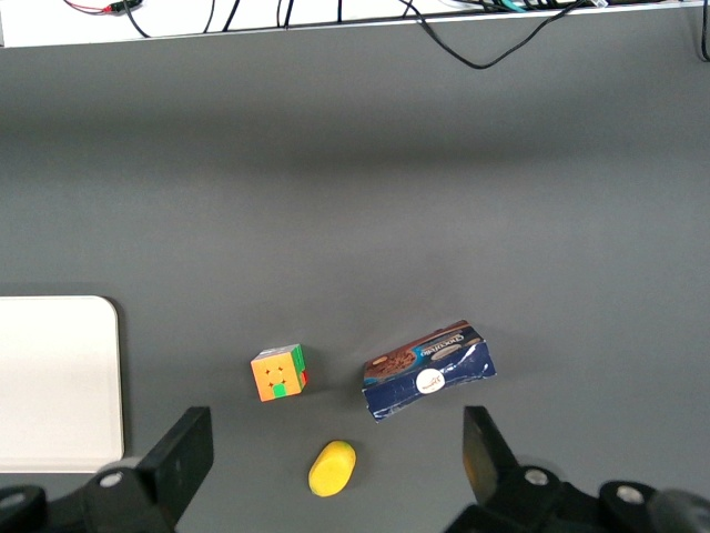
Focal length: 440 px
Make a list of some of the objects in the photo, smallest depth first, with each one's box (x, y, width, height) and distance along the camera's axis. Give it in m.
- blue cookie box: [363, 333, 133, 89], 0.509 m
- colorful puzzle cube: [251, 344, 56, 58], 0.558 m

